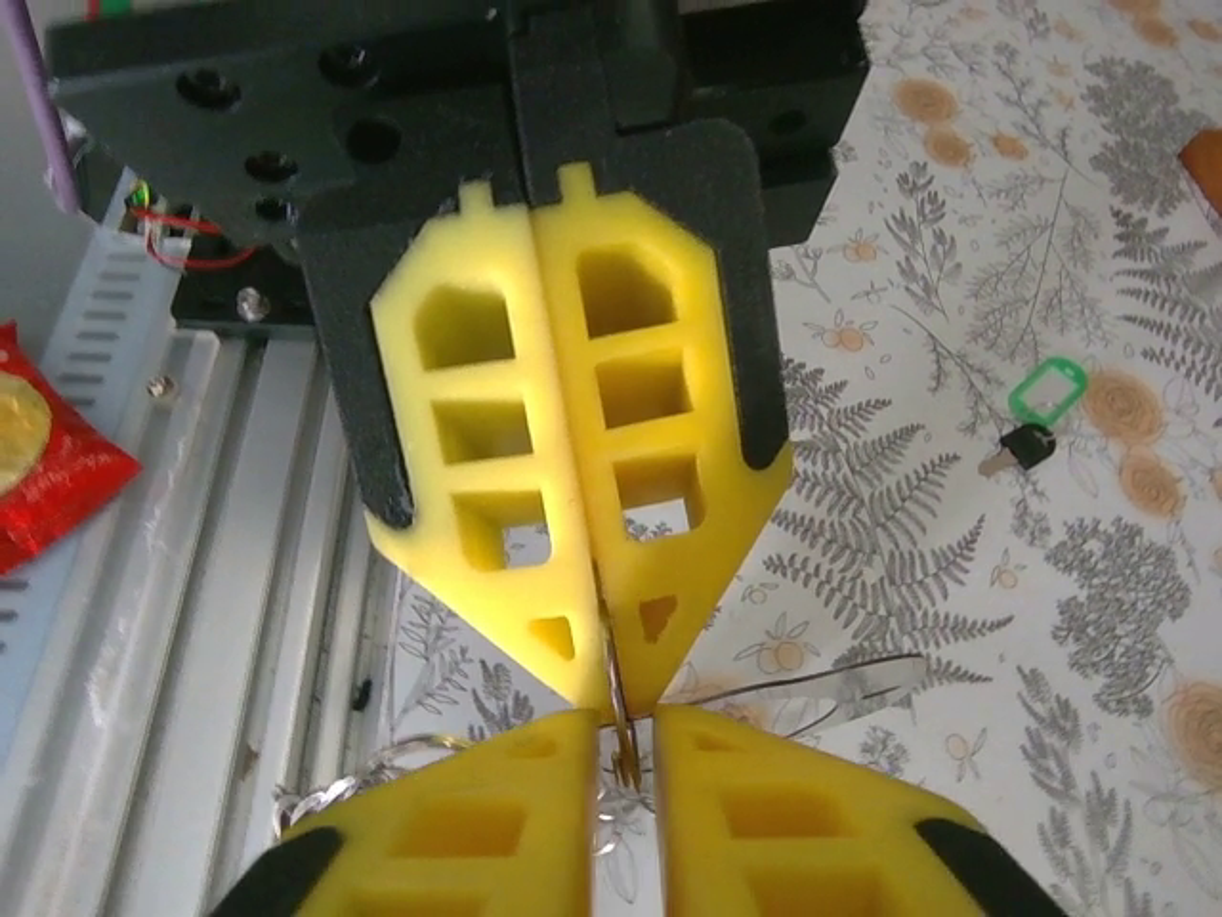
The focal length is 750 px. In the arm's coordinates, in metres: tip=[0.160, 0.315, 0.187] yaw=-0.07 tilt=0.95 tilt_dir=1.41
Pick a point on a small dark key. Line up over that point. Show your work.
Small dark key: pixel (1028, 444)
Spot straight below the gripper: (563, 822)
Gap right in the picture ≈ 0.201 m
Gap up in the picture ≈ 0.146 m
Picture right, in the arm's axes = (cos(yaw), sin(yaw)) = (cos(-0.07), sin(-0.07)) = (0.998, -0.070)
Picture up, in the arm's axes = (-sin(yaw), cos(yaw)) = (0.070, 0.998)
Move = gap right × picture right + gap up × picture up = 0.201 × (0.998, -0.070) + 0.146 × (0.070, 0.998) = (0.211, 0.132) m
Goal = tip + move = (0.160, 0.315) + (0.211, 0.132) = (0.371, 0.447) m
Distance to move = √(0.211² + 0.132²) = 0.249 m
Lined up before moving (within 0.02 m)? 0.249 ≥ 0.02, so no
